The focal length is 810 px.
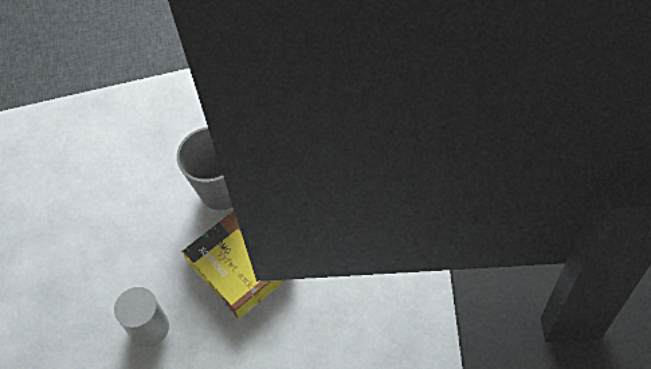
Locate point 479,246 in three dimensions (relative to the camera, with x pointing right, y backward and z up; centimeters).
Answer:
(12.7, -66.8, -5.1)

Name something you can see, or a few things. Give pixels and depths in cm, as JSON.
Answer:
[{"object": "monitor", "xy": [556, 128], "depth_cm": 52.3}, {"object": "box", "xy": [228, 266], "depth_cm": 84.1}, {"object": "cylinder", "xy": [141, 317], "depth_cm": 78.4}]

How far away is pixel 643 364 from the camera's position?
0.779m

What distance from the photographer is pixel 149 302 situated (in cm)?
79.1

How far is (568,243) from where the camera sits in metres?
0.670

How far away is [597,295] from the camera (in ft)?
2.294

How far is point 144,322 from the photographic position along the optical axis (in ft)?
2.561

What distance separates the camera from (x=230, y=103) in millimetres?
487

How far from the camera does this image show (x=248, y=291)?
82.5 centimetres

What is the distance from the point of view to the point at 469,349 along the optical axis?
2.613 ft
